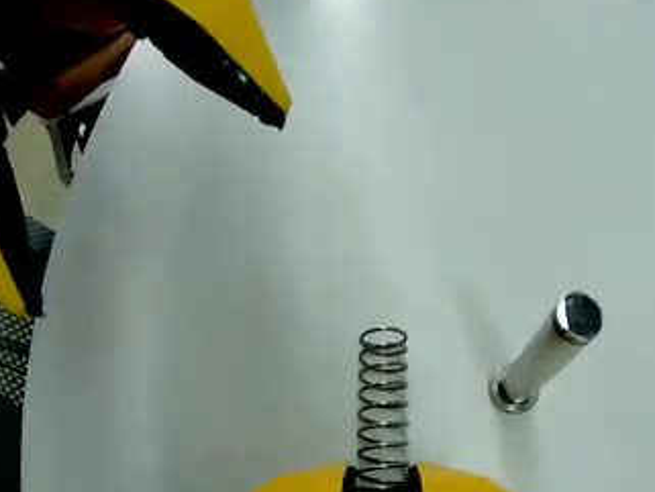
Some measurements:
The camera sees point 205,221 at a depth of 184 millimeters.
Point 129,268 sits 175 millimeters from the camera.
Seen from the camera, of point 547,321 and point 217,272 the further one is point 217,272.
The camera depth at point 345,323 is 148 millimeters.
The distance between the lens and point 180,366 is 146 millimeters.
